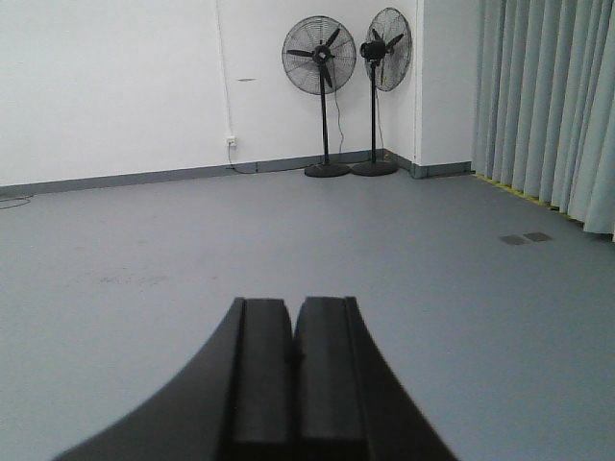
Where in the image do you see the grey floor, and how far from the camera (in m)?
(144, 230), 2.950 m

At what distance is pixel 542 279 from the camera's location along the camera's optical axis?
6.717ft

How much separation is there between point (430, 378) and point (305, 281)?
0.79 meters

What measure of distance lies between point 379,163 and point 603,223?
1921 mm

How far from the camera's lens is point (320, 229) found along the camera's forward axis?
9.130 feet

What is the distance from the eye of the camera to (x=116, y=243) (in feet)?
9.13

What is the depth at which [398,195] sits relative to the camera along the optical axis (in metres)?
3.29

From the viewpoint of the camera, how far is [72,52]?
144.78 inches

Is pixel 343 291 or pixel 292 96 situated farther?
pixel 292 96

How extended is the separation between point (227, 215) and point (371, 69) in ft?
5.43

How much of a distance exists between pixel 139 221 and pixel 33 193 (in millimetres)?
1428

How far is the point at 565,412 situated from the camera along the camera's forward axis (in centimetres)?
133.0

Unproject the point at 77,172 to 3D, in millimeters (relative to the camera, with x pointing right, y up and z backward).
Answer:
(-1820, 308, -3966)

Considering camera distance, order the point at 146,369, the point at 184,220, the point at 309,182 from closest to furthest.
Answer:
the point at 146,369 < the point at 184,220 < the point at 309,182

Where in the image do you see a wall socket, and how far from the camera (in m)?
(231, 142), 4.044 m

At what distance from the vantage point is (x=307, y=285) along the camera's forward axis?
7.003 ft

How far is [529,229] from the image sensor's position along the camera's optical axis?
256.7 centimetres

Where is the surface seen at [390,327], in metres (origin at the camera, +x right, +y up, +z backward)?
(0.351, -0.443, -1.772)

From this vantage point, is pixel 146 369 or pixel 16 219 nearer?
pixel 146 369
